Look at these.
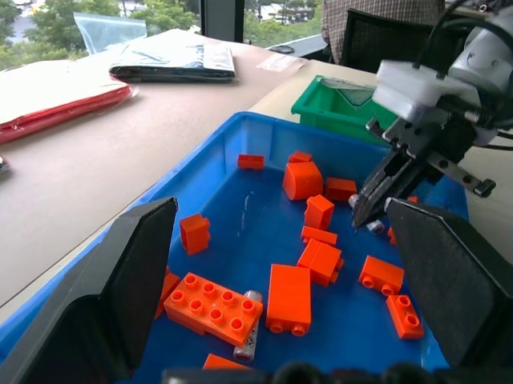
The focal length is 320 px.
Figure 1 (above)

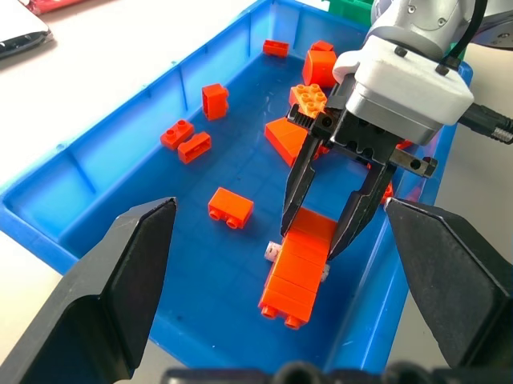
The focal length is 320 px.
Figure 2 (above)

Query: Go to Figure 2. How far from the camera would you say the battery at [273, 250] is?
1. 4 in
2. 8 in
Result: 2.
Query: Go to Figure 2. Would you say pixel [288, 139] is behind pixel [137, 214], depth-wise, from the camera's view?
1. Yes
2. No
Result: 1.
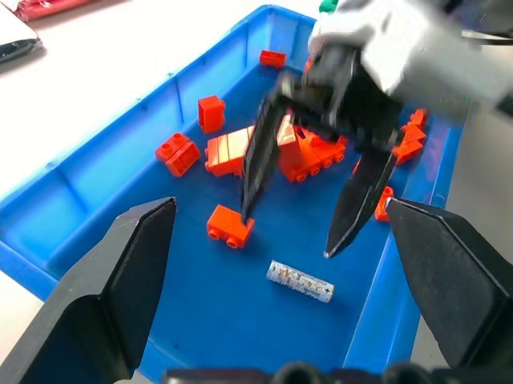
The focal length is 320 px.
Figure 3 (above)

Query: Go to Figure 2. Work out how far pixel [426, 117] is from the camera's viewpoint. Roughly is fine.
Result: 5 in
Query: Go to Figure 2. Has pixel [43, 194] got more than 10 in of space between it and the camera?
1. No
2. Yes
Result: 1.
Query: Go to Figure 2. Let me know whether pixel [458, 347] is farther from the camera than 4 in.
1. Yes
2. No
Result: 2.
